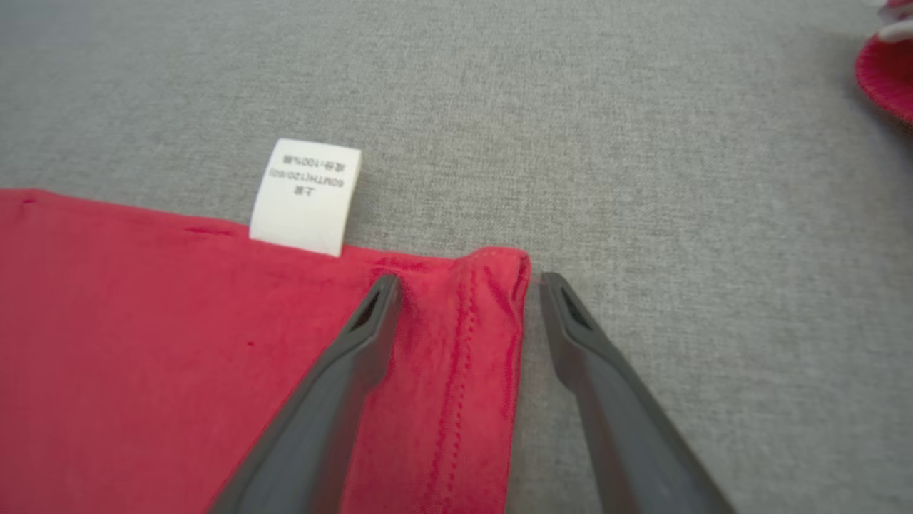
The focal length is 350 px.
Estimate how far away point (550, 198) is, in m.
0.112
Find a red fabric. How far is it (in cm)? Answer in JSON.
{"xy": [172, 320], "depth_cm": 10.0}
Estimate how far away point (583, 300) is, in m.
0.098
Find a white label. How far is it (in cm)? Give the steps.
Pixel: (302, 202)
Endpoints: (294, 247), (316, 143)
Apparent size = sqrt((316 - 294)^2 + (247 - 143)^2) = 106 px
Real size ≈ 3.2 cm
Depth = focal length * real size / apparent size = 350 * 3.2 / 106 = 10.6 cm
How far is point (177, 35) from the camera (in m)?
0.168
